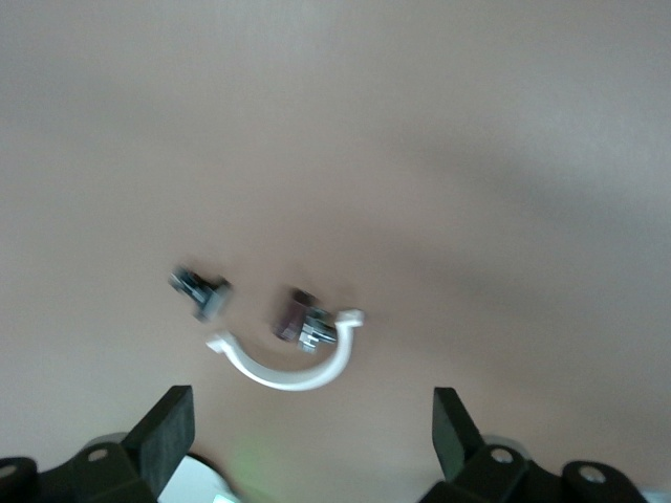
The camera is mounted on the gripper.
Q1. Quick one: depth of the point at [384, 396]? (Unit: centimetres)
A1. 56.0 cm

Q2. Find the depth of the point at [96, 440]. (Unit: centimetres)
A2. 64.5 cm

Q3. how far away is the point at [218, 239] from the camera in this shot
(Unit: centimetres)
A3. 48.2 cm

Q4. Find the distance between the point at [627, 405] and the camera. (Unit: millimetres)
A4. 532 mm

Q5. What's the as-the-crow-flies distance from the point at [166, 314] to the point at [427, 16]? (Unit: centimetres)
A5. 45.9 cm

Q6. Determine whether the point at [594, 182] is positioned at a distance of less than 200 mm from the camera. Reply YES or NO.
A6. NO

